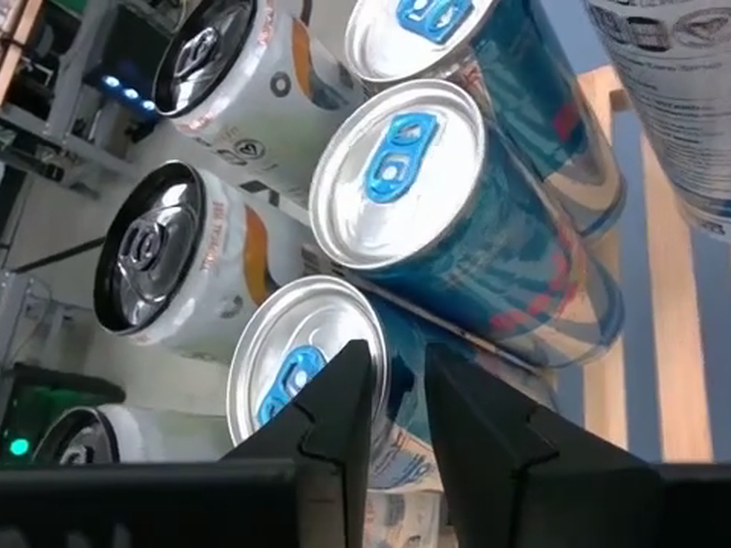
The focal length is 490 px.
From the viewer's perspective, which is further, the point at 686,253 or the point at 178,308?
the point at 686,253

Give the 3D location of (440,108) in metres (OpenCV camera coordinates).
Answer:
(0.016, -0.036, 0.107)

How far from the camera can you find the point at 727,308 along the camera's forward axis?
0.175 meters

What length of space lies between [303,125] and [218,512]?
14.3 centimetres

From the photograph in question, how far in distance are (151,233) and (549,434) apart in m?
0.108

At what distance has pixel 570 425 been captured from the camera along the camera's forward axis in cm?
6.8

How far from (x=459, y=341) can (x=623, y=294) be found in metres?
0.100

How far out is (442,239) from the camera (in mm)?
101

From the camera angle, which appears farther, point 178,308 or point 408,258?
point 178,308

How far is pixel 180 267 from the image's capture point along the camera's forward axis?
4.85 inches

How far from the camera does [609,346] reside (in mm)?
189

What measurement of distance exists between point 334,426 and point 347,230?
5.4cm

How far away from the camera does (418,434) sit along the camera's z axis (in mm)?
112

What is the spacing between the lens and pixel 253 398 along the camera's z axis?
4.46 inches

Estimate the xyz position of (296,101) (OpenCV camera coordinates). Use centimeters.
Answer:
(-2.2, -5.5, 15.7)

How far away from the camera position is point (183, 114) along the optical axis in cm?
14.8
